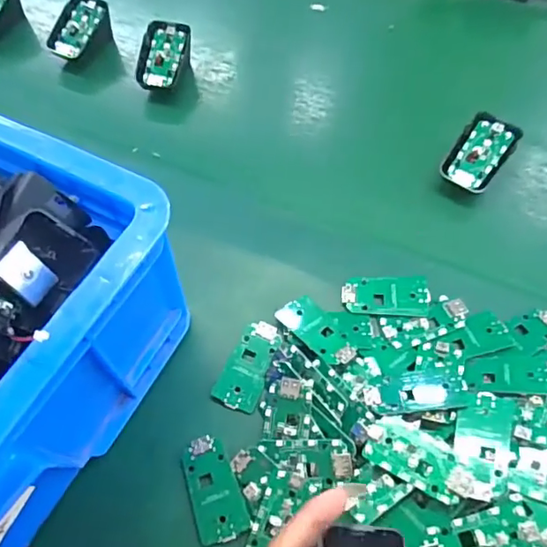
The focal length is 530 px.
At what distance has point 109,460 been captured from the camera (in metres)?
0.349

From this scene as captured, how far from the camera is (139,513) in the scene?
13.30 inches

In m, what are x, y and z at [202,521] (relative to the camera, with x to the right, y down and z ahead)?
(-0.045, 0.156, 0.333)

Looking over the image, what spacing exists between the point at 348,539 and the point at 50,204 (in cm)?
23.2

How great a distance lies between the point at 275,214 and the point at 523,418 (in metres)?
0.245

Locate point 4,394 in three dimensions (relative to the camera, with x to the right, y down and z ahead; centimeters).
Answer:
(-11.5, 5.2, 22.7)

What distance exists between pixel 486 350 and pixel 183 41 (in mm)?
397

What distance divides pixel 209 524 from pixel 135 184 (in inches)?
8.40

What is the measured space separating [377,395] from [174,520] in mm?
152

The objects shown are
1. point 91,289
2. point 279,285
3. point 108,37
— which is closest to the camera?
point 91,289

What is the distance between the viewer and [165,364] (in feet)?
1.226

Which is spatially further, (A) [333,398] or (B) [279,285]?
(B) [279,285]

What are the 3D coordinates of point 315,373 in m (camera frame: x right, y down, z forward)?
(0.028, 0.068, 0.359)

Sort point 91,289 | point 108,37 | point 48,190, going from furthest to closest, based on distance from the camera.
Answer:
point 108,37
point 48,190
point 91,289

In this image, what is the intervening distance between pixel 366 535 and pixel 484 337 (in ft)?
0.626

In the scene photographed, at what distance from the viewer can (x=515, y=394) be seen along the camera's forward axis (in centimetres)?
34.1

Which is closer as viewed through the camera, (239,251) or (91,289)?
(91,289)

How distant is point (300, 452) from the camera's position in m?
0.339

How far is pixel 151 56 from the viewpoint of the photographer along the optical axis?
1.684ft

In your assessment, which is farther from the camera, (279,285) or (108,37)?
(108,37)

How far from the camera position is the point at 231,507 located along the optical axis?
33.5cm

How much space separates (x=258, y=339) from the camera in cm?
38.6

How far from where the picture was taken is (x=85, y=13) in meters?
0.539
